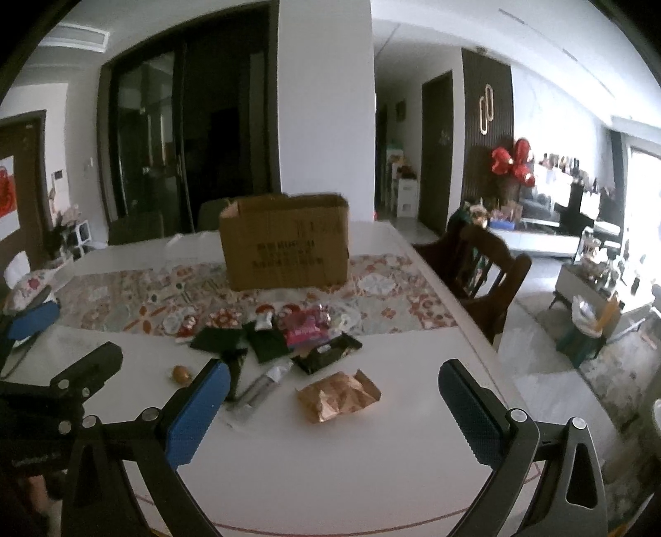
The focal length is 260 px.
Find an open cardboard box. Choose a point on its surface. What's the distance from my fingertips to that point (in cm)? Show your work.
Where the fingertips would meet: pixel (336, 354), depth: about 12.9 cm
Open cardboard box: pixel (285, 242), depth: about 43.5 cm
Forward = object depth - fingertip depth = 43.5 - 12.9 = 30.6 cm
Right of the fingertips: about -8.6 cm
Down from the fingertips: about -11.0 cm
Straight-line distance = sqrt(forward^2 + right^2 + down^2) = sqrt(30.6^2 + (-8.6)^2 + (-11.0)^2) = 33.6 cm
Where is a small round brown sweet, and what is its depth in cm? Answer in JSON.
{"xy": [181, 373], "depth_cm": 27.2}
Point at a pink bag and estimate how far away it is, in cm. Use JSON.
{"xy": [308, 324], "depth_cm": 35.3}
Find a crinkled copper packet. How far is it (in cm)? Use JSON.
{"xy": [337, 395], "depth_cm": 23.8}
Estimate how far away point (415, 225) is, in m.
3.42
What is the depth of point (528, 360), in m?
1.16
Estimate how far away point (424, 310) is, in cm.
41.1
